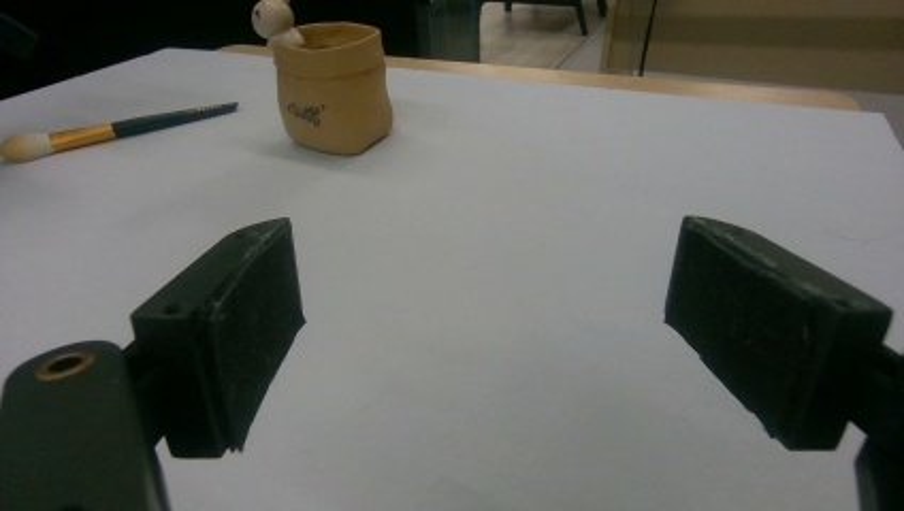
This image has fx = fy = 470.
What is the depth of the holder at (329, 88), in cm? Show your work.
Actual span ≈ 7.8 cm
Edges: (276, 82), (383, 67)
Apparent span = √((383 − 276)² + (82 − 67)²) = 108 px
Distance from the camera = focal length × actual span / apparent span = 470 × 7.8 / 108 = 33.9 cm
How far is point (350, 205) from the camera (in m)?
0.292
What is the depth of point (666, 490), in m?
0.146
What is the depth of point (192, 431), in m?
0.071
